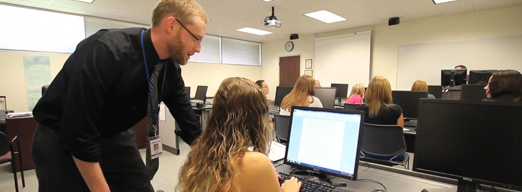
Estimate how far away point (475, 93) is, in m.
2.88
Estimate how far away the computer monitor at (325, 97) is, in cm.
338.1
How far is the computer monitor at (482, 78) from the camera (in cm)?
336.7
